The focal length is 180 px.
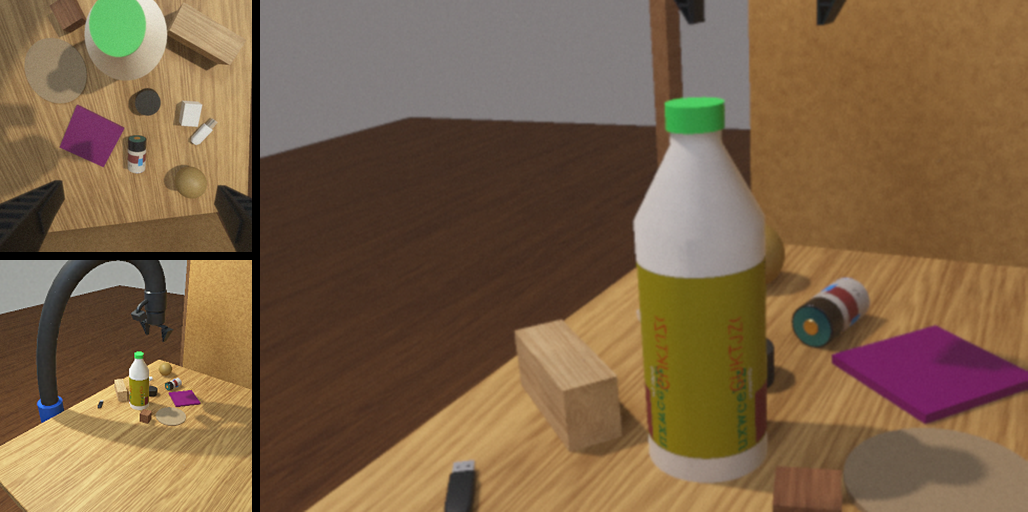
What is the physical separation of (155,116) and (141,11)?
23.4 centimetres

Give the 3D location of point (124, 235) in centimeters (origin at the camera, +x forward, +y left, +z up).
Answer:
(65.4, 0.6, -39.9)

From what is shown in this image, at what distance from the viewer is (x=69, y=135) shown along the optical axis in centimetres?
33.7

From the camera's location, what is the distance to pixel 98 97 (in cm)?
31.6

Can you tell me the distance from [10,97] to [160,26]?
0.296 metres

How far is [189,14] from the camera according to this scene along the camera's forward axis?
230mm

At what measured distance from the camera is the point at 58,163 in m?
0.367

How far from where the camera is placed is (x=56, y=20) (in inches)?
11.03

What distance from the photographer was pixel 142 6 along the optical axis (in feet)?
0.410

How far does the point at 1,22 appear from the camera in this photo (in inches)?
11.28

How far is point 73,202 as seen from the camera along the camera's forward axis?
1.314 feet

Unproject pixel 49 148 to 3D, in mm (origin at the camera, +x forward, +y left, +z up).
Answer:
(357, 148, -44)

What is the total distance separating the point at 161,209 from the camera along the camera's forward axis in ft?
1.285

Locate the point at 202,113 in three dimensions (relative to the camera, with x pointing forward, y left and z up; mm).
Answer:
(313, -133, 21)

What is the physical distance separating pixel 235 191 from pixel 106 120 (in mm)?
256

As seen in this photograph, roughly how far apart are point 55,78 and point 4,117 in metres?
0.129

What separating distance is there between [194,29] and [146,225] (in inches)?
26.03

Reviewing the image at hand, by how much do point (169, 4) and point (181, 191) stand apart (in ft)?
0.970
